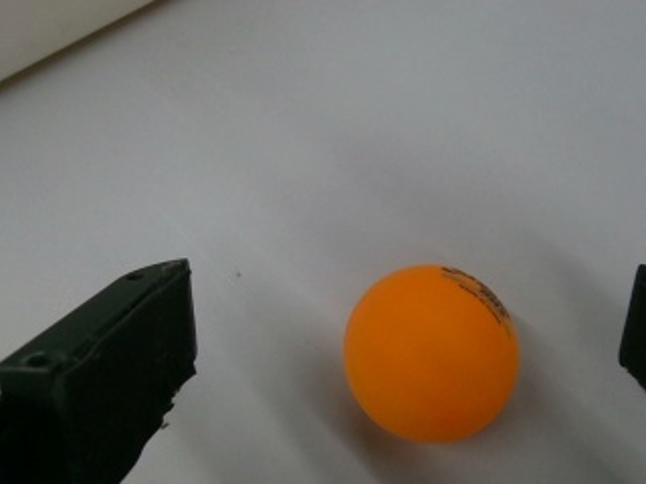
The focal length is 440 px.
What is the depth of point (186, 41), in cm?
19.0
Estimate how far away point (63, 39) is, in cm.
17.3
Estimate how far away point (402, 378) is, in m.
0.091
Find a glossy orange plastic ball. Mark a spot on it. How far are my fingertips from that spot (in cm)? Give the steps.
Where the fingertips would meet: at (397, 267), depth ≈ 11.2 cm
Glossy orange plastic ball: at (431, 353), depth ≈ 8.9 cm
Ahead = object depth − fingertip depth = 8.9 − 11.2 = -2.3 cm
Right of the fingertips ≈ 0.5 cm
Down from the fingertips ≈ 1.6 cm
Total distance = √(ahead² + right² + down²) = √((-2.3)² + 0.5² + 1.6²) = 2.8 cm
